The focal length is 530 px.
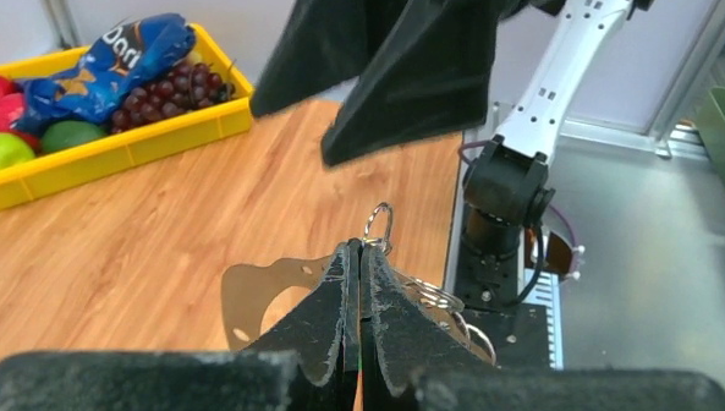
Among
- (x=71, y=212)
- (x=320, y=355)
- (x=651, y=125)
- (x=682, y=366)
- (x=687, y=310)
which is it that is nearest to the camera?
(x=320, y=355)

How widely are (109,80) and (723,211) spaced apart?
0.861 m

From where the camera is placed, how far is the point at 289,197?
68.7 cm

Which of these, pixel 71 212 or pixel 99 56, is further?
pixel 99 56

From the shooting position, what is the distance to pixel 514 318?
576 millimetres

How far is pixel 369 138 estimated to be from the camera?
8.84 inches

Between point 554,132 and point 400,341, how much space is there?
48.2cm

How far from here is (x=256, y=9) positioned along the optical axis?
0.835 m

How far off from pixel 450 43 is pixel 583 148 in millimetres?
649

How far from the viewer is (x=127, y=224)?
639 millimetres

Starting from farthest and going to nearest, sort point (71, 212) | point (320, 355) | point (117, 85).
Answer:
point (117, 85) → point (71, 212) → point (320, 355)

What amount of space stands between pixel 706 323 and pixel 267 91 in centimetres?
57.6

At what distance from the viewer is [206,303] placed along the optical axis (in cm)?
56.9

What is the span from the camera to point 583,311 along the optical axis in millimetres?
589

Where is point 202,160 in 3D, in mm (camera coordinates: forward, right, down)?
(727, -220, -62)

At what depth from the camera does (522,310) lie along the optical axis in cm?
58.4

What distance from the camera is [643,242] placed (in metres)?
0.668

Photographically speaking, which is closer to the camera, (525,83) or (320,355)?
(320,355)

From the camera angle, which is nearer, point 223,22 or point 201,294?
point 201,294

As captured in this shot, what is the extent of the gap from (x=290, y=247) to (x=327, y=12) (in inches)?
15.89

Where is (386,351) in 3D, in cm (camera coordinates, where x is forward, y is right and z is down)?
(7.8, 0.4, 2.1)

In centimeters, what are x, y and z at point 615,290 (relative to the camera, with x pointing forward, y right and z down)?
(61.3, 29.4, 9.9)

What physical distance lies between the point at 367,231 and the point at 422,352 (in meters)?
0.569
